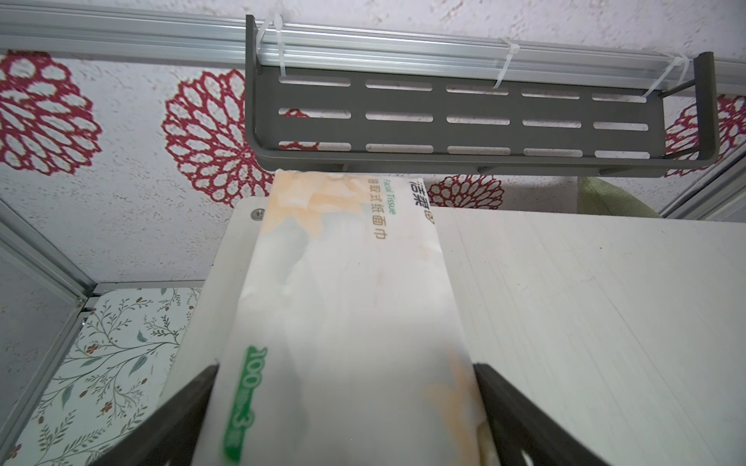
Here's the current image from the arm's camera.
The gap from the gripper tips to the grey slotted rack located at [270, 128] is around 23.3 cm.
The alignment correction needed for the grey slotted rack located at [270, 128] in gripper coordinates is 8.3 cm to the left and 5.6 cm up.
